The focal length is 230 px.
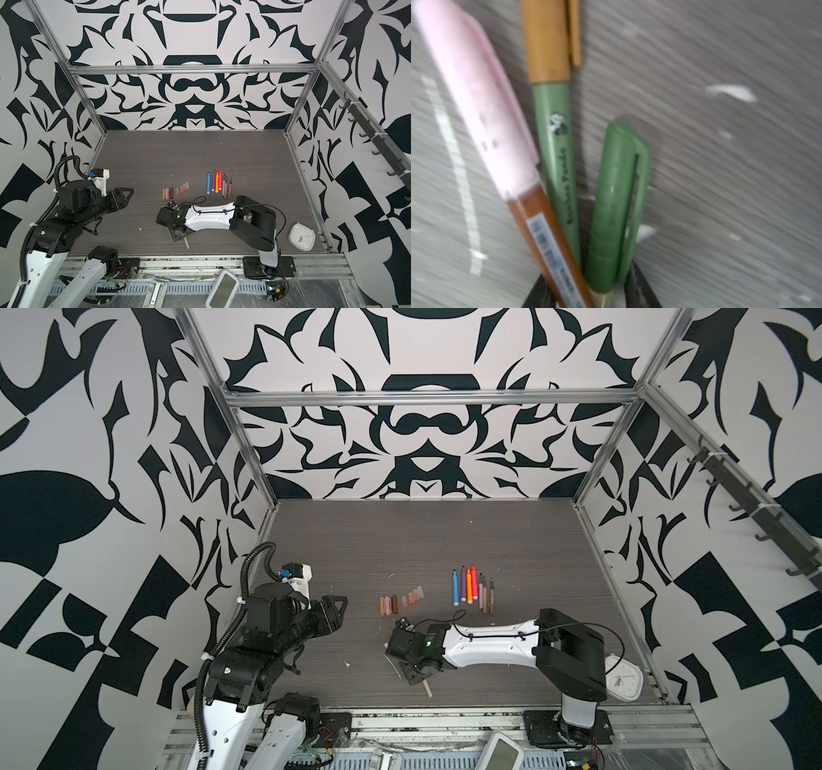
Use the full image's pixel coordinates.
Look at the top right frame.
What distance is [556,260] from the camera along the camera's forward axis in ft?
0.230

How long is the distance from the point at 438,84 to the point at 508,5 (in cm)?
3.7

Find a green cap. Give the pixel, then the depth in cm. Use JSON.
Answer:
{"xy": [617, 202], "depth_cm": 7.7}

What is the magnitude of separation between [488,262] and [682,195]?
0.282 feet

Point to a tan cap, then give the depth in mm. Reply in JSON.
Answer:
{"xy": [543, 11], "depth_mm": 62}

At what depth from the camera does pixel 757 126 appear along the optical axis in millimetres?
87

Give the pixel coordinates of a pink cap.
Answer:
[480, 94]

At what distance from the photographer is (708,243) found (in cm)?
9.8

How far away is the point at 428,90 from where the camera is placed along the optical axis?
0.075m

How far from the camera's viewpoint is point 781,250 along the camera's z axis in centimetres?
10.1

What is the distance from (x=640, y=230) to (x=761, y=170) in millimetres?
51

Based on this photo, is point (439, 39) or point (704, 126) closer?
point (439, 39)

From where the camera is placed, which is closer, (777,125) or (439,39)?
(439,39)

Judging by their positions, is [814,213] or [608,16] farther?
[814,213]

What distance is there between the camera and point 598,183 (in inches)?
3.15

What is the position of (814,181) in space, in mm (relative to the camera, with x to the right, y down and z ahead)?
(75, 10, 94)

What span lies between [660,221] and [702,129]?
3.8 cm

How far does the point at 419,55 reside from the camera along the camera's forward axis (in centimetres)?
7.2

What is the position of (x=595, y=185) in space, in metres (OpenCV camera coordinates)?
(-0.009, 0.012, 0.088)

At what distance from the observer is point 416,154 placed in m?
0.080
